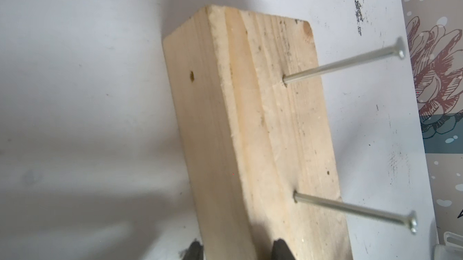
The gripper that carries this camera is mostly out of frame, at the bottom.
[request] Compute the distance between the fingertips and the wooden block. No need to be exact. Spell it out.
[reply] Five centimetres.
